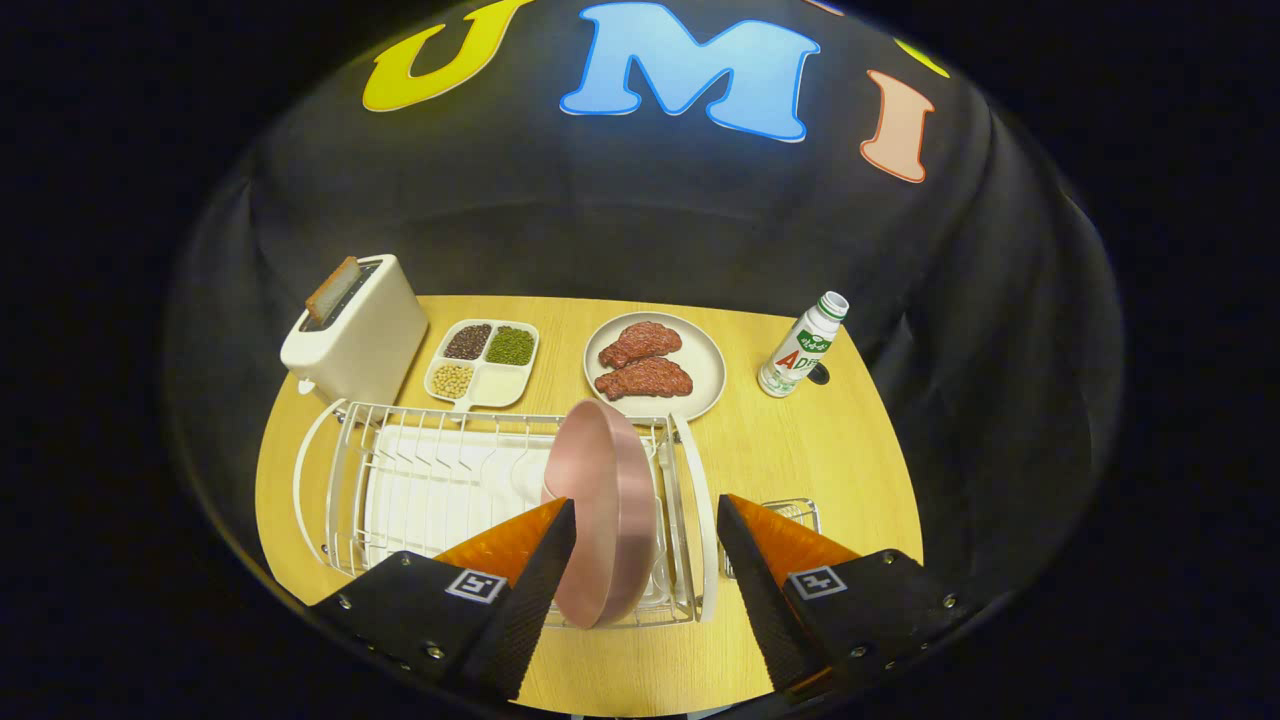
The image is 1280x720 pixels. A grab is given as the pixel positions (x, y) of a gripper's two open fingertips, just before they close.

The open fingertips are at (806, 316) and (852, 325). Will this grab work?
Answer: Yes

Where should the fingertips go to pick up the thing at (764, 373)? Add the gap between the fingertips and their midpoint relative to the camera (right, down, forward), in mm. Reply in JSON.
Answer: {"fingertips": [[801, 297], [853, 334]], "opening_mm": 88, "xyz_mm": [225, -85, 367]}

